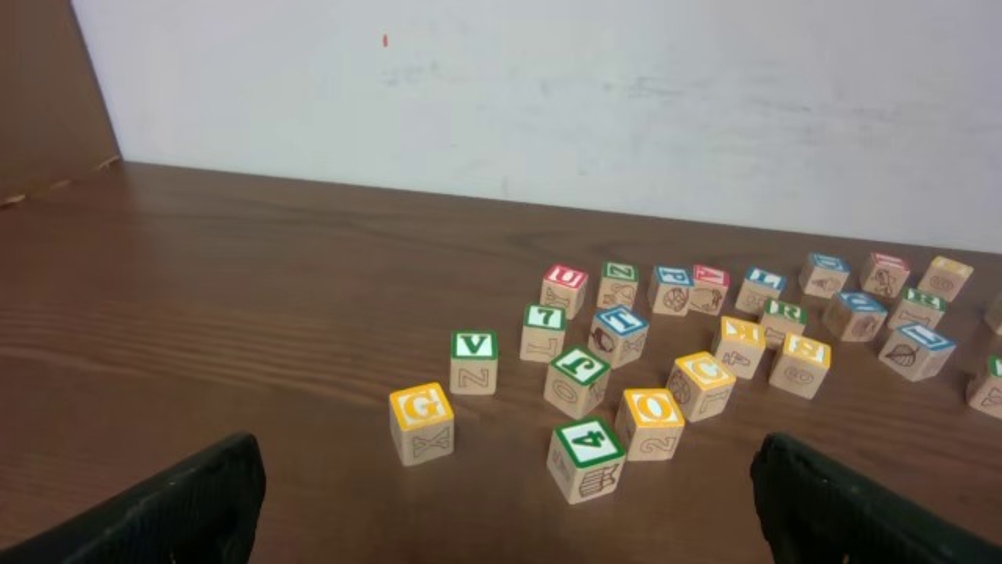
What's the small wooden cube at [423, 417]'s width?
3.4cm
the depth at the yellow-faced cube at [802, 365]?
35.0cm
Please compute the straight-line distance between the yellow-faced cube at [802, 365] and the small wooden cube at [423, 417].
26.1cm
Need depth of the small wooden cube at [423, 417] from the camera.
27.8cm
